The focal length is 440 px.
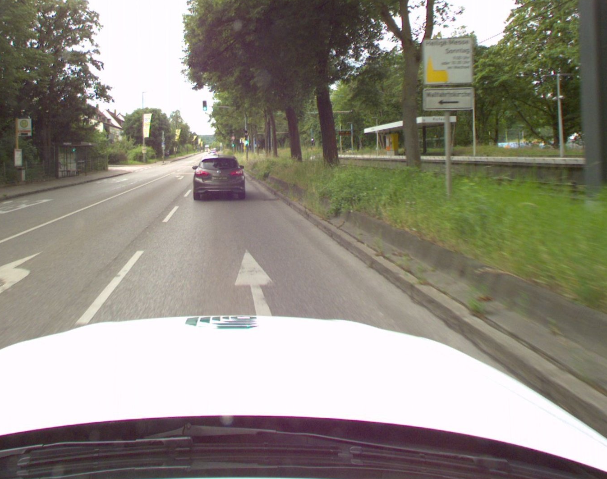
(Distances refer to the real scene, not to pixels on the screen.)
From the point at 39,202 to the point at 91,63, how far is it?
53.5 ft

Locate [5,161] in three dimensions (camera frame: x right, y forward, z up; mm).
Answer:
(-15601, 20158, 3733)

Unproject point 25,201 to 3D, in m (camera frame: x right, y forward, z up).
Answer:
(-10.23, 14.62, 1.20)

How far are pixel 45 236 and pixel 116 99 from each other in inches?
973

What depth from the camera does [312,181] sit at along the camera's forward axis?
1306 centimetres

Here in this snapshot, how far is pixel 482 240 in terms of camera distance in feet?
16.1

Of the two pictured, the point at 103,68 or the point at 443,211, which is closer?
the point at 443,211

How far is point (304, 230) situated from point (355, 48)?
6769 mm

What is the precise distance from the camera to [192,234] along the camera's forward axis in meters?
8.30

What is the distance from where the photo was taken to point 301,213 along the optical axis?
1126 centimetres

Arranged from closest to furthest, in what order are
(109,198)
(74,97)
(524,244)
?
(524,244) < (109,198) < (74,97)

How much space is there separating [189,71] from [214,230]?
10492 millimetres

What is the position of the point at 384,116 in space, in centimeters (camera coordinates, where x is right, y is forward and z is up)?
(912, 5174, 1403)

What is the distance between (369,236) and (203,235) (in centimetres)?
295

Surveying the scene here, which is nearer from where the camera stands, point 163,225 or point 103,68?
point 163,225

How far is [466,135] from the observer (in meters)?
43.0

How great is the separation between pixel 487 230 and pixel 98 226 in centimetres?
721

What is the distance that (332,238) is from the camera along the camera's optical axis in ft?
26.8

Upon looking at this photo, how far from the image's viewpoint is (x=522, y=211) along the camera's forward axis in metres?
4.38

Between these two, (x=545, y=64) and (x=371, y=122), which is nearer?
(x=545, y=64)

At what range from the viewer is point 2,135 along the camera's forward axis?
23.9 meters

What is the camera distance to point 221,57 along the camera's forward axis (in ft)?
56.4

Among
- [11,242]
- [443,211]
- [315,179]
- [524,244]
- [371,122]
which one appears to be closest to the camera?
[524,244]
